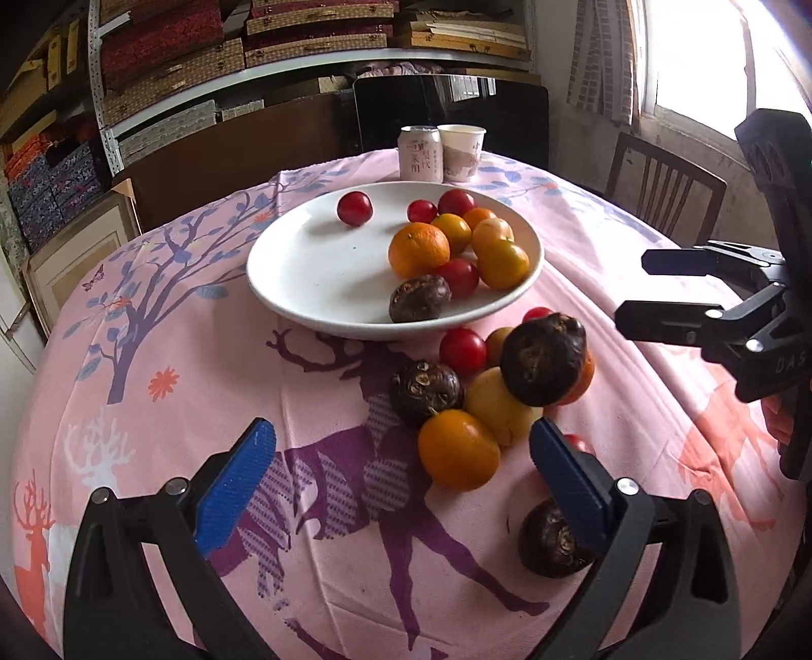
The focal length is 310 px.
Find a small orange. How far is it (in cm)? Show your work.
Pixel: (418, 248)
Edge pixels: (390, 264), (444, 234)
Size in the image = √((444 − 390)² + (264 − 234)²) = 62 px
Real size ≈ 4.7 cm
Distance = focal length × real size ÷ size in the image = 310 × 4.7 ÷ 62 = 23.5 cm
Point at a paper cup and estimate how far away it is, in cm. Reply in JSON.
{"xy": [461, 140], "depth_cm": 38.2}
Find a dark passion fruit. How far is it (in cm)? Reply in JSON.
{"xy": [542, 358], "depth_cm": 12.9}
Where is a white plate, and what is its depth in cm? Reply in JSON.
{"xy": [323, 273], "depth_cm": 26.7}
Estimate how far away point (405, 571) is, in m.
0.115
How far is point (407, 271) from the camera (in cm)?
23.1
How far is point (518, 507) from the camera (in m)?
0.133
